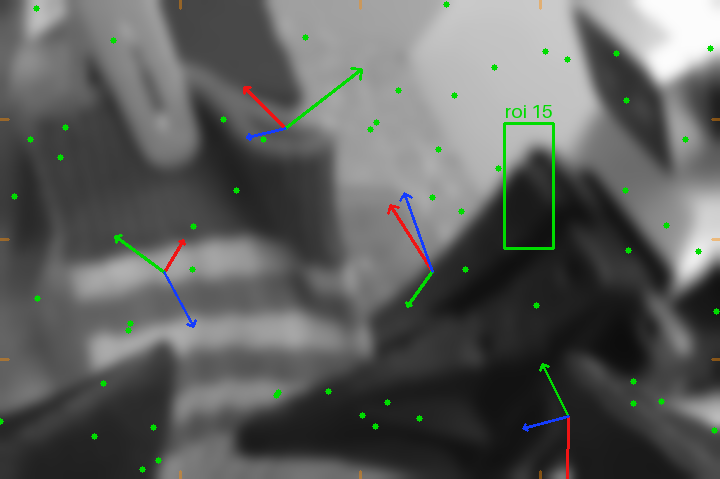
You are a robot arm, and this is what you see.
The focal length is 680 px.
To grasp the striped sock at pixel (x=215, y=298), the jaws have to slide left.
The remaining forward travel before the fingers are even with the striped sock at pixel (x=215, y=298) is 2.7 cm.
